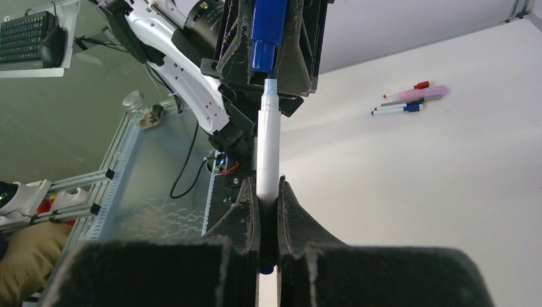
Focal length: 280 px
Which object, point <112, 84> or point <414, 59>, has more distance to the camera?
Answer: point <112, 84>
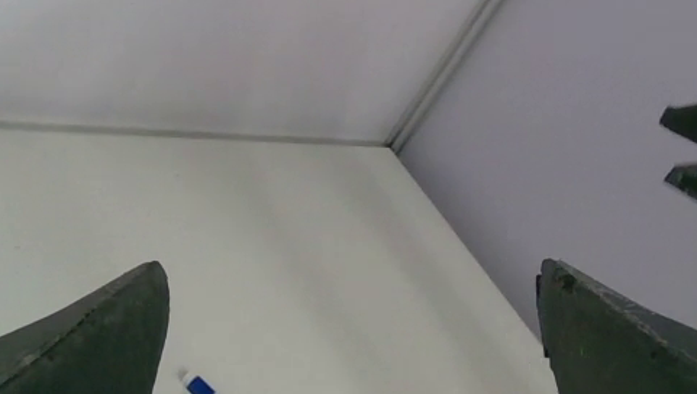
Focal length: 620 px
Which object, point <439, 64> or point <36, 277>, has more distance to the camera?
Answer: point <439, 64>
